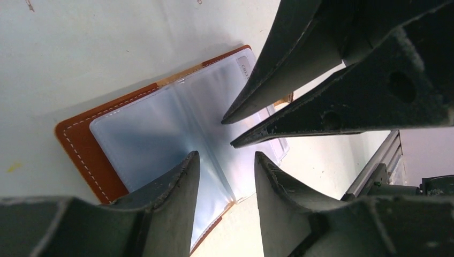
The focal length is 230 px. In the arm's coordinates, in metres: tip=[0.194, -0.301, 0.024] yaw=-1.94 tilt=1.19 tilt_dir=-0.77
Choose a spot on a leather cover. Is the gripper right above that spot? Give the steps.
Leather cover: pixel (73, 133)
Spot straight below the gripper: (207, 157)
Error right in the image ~ -0.082 m
Error up in the image ~ 0.010 m
Image right, in the arm's axes = (cos(yaw), sin(yaw)) = (cos(-1.94), sin(-1.94)) = (-0.361, -0.933)
Image up, in the arm's axes = (-sin(yaw), cos(yaw)) = (0.933, -0.361)
Move = error right * image right + error up * image up = -0.082 * (-0.361, -0.933) + 0.010 * (0.933, -0.361) = (0.039, 0.073) m
Target = tip + move = (0.194, -0.301) + (0.039, 0.073) = (0.233, -0.228) m
Distance to move = sqrt(0.039**2 + 0.073**2) = 0.083 m
Lined up (within 0.02 m)? 0.083 >= 0.02, so no
